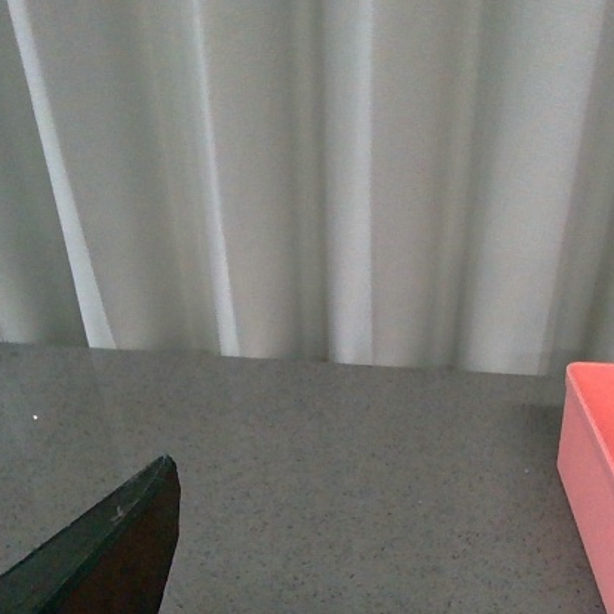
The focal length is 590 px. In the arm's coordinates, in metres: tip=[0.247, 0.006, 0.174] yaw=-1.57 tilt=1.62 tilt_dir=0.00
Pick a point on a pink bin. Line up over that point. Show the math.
Pink bin: pixel (604, 485)
Where the gripper would land: below the image
Gap right in the image ≈ 0.153 m
Gap up in the image ≈ 0.235 m
Image right, in the arm's axes = (cos(yaw), sin(yaw)) = (cos(-1.57), sin(-1.57)) = (0.001, -1.000)
Image up, in the arm's axes = (-sin(yaw), cos(yaw)) = (1.000, 0.001)
Move = gap right × image right + gap up × image up = 0.153 × (0.001, -1.000) + 0.235 × (1.000, 0.001) = (0.235, -0.153) m
Target = tip + move = (0.247, 0.006) + (0.235, -0.153) = (0.482, -0.147) m
Distance to move = √(0.235² + (-0.153)²) = 0.280 m
Lined up before the move (within 0.02 m)? 0.280 ≥ 0.02, so no
